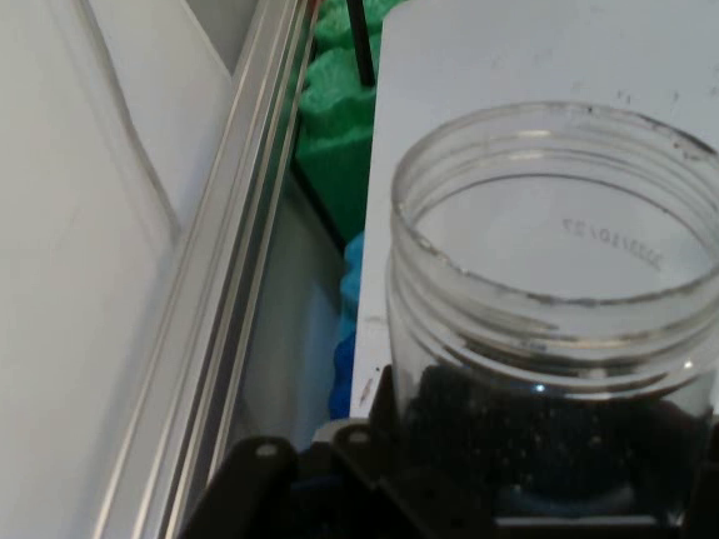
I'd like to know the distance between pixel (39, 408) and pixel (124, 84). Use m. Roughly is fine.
approx. 0.30 m
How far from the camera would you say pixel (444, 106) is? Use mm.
approx. 618 mm
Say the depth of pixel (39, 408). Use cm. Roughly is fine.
approx. 50 cm
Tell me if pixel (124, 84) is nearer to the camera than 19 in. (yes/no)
no
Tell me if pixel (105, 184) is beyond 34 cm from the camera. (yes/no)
yes
